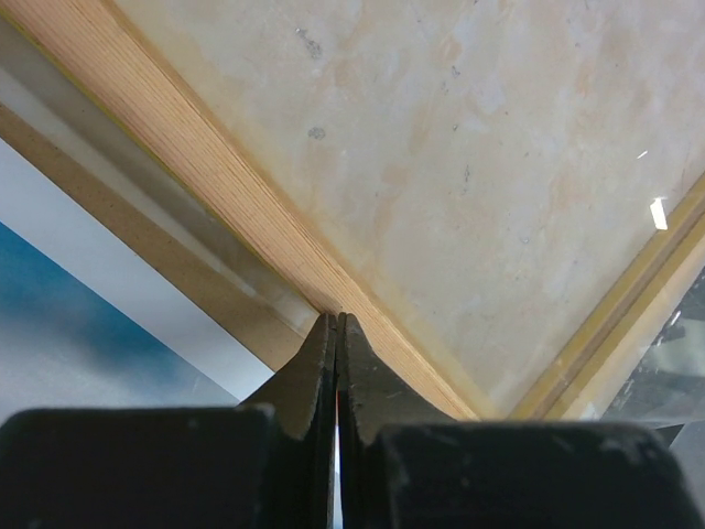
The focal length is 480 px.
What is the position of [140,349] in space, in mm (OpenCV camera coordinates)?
(-62, 25, 136)

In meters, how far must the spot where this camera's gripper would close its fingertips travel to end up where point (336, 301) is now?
0.01

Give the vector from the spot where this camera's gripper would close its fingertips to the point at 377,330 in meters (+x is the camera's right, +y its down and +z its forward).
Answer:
(0.013, 0.004, 0.020)

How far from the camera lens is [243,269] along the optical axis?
0.479 feet

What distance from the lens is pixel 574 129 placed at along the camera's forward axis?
0.21 meters

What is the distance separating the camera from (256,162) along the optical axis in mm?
140

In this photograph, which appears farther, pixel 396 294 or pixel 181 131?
pixel 396 294

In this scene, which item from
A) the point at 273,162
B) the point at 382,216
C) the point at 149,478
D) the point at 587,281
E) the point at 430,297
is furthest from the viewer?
the point at 587,281

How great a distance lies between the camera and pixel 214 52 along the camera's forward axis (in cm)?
12.4

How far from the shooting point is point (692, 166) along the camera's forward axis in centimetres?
27.9

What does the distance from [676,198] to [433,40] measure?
20.7 centimetres

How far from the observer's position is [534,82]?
19.0 centimetres

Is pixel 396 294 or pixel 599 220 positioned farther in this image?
pixel 599 220

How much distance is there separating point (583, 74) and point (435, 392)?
0.487ft

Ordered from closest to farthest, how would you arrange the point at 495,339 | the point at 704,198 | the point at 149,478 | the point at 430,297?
the point at 149,478
the point at 430,297
the point at 495,339
the point at 704,198

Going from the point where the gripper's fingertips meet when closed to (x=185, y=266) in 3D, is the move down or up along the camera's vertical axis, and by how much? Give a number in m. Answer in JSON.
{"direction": "up", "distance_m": 0.019}

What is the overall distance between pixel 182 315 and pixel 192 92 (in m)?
0.06

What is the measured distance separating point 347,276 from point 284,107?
55 millimetres

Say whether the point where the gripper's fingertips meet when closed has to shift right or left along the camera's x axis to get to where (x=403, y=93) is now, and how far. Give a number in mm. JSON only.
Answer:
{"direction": "right", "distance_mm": 22}

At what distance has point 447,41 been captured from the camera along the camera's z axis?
0.16 metres

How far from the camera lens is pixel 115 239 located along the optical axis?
0.12 metres

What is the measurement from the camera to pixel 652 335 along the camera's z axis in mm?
321

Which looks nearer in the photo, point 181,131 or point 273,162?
point 181,131

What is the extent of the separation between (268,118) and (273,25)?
25 mm

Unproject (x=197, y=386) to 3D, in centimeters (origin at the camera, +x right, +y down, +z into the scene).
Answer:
(-4.9, 3.9, 15.0)

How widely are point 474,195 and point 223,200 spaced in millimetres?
105

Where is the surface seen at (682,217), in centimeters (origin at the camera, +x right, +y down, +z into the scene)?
(19.9, -2.8, 29.1)
